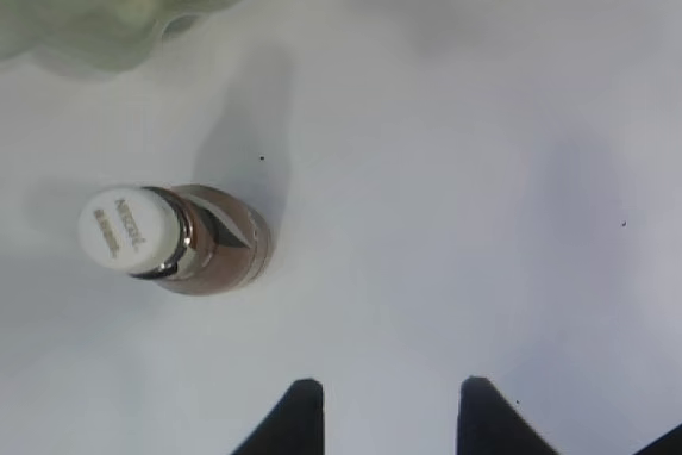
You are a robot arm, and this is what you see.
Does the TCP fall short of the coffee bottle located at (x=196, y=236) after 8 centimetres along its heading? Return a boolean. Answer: True
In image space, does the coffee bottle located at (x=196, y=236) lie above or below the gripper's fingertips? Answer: Above.
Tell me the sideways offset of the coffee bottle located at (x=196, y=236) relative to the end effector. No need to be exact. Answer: Left: 8 centimetres.
